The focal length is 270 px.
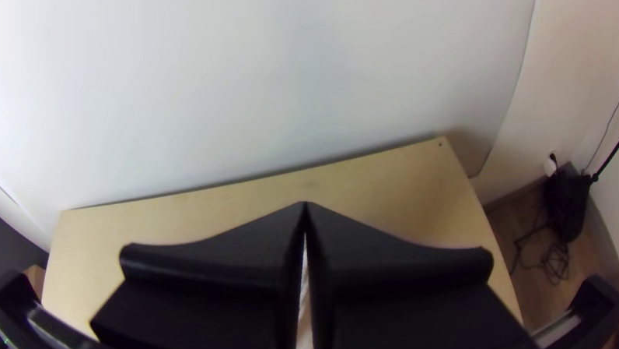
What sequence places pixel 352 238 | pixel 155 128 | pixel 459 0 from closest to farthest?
pixel 352 238 < pixel 459 0 < pixel 155 128

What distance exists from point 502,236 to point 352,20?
4.490 ft

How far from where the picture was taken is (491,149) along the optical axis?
736mm

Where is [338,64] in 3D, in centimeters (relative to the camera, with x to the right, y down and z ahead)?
(5.0, -18.5, 42.4)

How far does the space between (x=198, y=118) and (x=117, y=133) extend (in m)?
0.195

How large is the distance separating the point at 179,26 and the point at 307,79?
9.16 inches

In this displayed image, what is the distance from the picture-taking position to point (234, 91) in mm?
434

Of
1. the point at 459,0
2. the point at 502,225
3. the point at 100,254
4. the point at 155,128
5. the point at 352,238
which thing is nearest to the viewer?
the point at 352,238

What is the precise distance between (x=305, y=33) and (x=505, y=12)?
0.421 metres

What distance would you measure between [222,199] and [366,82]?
1.253 ft

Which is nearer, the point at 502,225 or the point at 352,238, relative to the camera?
the point at 352,238

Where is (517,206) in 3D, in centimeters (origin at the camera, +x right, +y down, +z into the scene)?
(118.6, 22.8, 118.8)

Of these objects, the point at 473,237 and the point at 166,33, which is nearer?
the point at 166,33

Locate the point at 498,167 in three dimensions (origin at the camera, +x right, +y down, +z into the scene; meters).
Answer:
(0.735, 0.000, 0.852)

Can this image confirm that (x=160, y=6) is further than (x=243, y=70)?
No

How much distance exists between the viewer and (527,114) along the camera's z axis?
62.5 cm

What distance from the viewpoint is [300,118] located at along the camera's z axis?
50.7 cm

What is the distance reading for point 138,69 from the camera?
1.171 ft

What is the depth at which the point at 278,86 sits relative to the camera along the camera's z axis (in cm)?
44.2

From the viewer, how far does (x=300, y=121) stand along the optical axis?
0.514 metres

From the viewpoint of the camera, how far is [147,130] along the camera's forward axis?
18.18 inches

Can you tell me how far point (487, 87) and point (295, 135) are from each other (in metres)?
0.476

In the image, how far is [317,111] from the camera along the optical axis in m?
0.500
